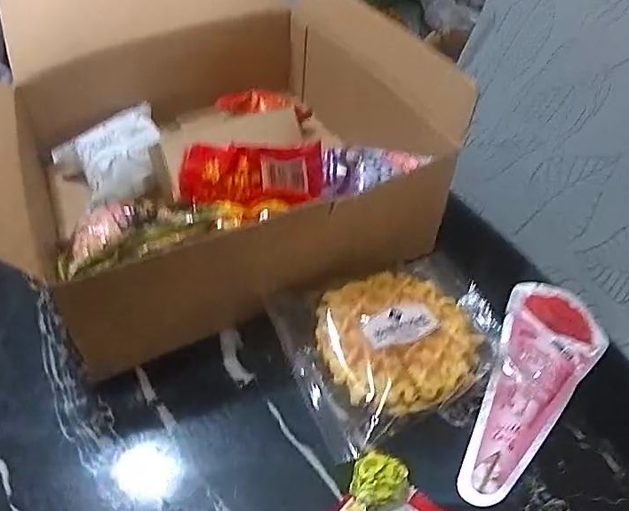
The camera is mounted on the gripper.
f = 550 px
the round yellow waffle pack at pixel <397, 342> / the open cardboard box at pixel <250, 262> distance	85 mm
depth to the open cardboard box at pixel <250, 262>	276 mm
the pink cone-shaped pack at pixel <530, 387> z distance from camera	284 mm
the round yellow waffle pack at pixel <397, 342> distance to camera	275 mm
